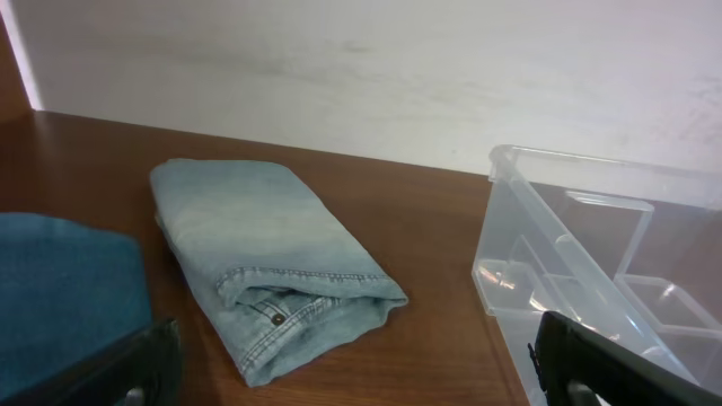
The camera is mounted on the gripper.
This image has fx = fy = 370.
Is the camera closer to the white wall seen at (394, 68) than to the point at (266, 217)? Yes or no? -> No.
